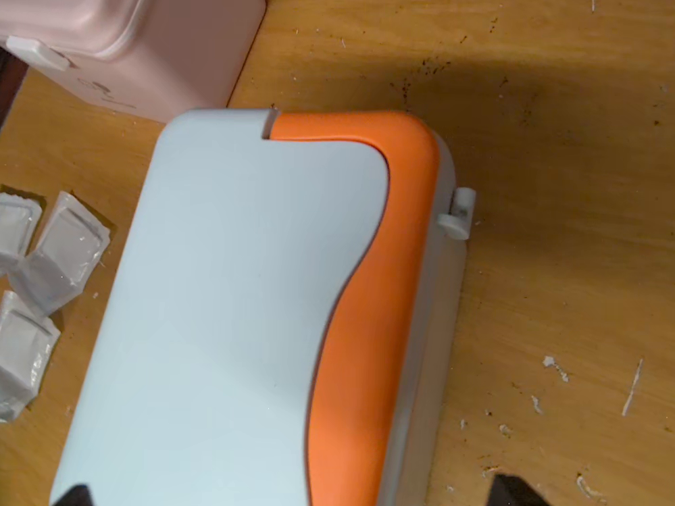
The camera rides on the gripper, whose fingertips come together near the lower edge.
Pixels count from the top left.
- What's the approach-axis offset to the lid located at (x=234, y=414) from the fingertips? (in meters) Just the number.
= 0.073
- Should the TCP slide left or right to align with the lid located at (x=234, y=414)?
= left
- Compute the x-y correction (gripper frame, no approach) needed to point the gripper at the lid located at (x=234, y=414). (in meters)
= left by 0.022 / down by 0.050
